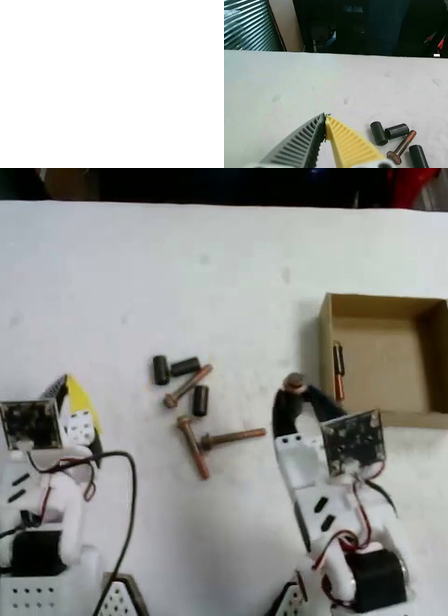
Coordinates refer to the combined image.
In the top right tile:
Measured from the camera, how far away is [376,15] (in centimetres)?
61.7

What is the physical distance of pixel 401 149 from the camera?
234 millimetres

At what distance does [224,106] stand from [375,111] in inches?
11.98

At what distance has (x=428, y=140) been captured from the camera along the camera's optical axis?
0.849 ft

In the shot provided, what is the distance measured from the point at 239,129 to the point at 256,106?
0.056 meters

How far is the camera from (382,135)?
9.74 inches

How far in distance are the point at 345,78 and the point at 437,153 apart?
0.231 metres

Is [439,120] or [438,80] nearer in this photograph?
[439,120]

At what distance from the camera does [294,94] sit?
34.4 cm

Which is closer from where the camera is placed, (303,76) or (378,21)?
(303,76)

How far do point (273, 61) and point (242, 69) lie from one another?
8.3 cm

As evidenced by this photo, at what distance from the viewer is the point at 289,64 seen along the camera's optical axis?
0.437 metres

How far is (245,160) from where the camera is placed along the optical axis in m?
0.239

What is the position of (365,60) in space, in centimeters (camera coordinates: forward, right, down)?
(44.9, 8.3, -7.2)

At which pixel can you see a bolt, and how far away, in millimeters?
(402, 147), 236 millimeters

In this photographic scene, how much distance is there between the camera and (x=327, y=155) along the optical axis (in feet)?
0.776

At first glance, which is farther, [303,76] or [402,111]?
[303,76]

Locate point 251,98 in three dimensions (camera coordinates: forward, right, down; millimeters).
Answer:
(343, -183, 30)
